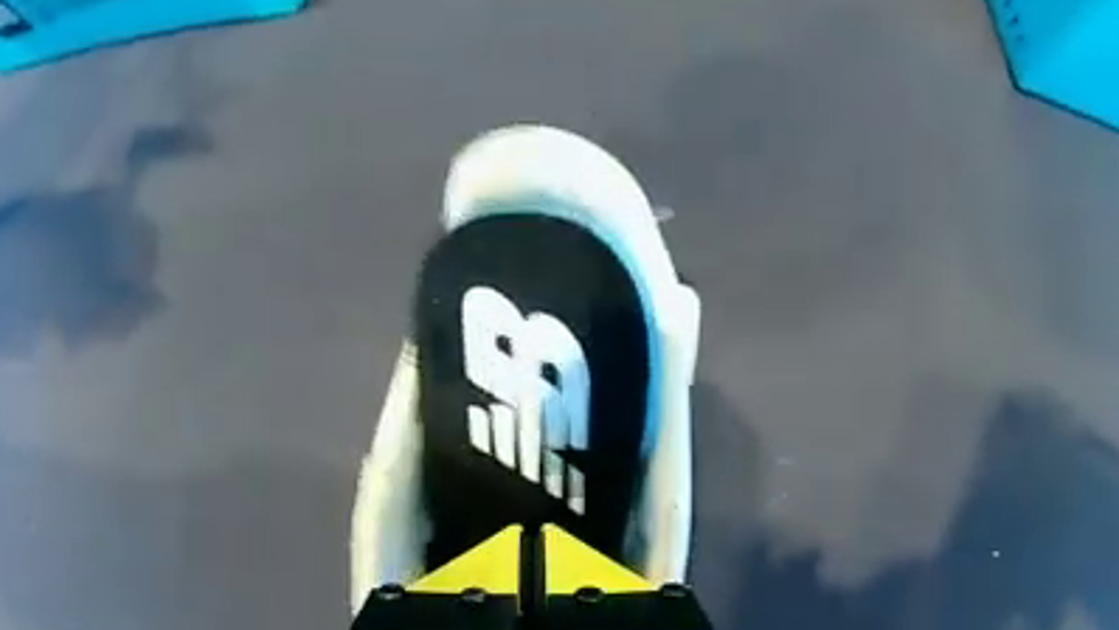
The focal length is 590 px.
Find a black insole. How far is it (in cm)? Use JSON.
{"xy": [529, 310], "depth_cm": 12.4}
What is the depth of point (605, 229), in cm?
11.7
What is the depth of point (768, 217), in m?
0.232
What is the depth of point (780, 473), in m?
0.209
